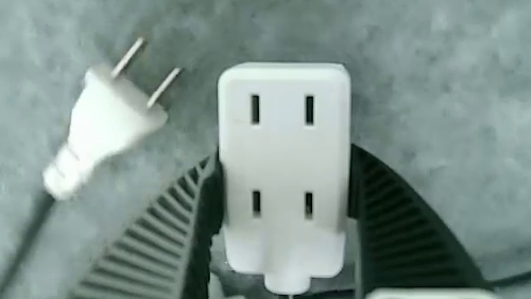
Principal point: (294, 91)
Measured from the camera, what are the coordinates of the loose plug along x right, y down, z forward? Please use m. (-0.053, 0.008, 0.143)
